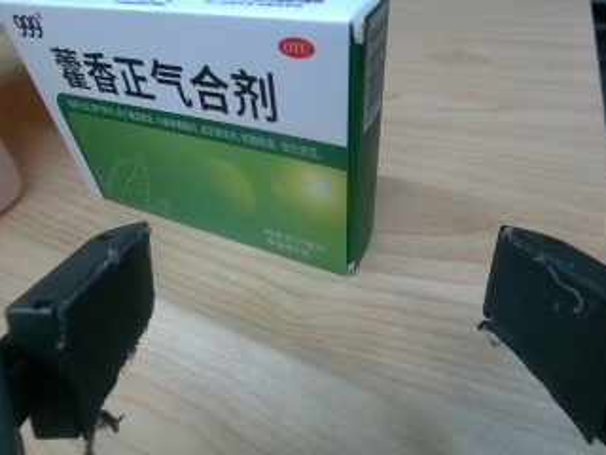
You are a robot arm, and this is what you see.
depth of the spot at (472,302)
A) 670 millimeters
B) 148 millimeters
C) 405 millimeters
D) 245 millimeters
B)

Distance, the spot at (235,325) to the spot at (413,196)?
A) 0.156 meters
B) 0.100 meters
B)

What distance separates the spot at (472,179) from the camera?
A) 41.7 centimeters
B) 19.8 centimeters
B)

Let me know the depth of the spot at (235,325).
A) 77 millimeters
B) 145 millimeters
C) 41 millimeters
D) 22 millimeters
B)

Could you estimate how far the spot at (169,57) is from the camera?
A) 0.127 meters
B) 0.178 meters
A)

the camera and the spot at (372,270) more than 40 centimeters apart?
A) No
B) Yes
A)

